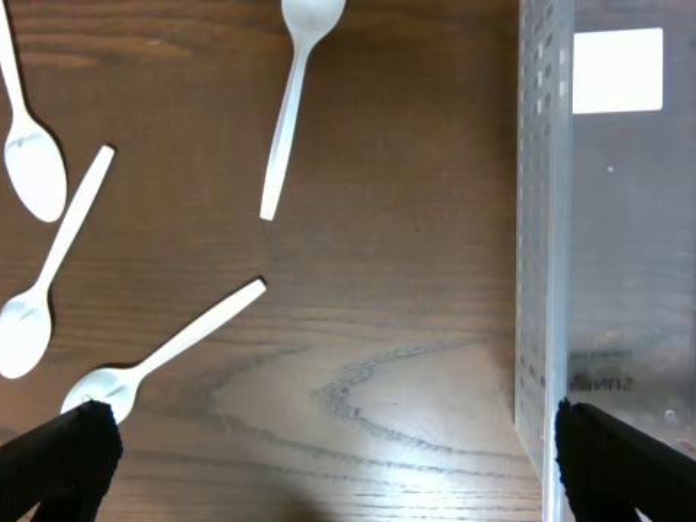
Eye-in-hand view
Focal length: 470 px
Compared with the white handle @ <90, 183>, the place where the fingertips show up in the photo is lower.
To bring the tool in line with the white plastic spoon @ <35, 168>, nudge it left.
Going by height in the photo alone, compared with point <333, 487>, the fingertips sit higher.
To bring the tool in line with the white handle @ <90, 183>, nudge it left.
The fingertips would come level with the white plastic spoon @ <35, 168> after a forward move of 22 cm.
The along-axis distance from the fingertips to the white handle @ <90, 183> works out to 22 cm.
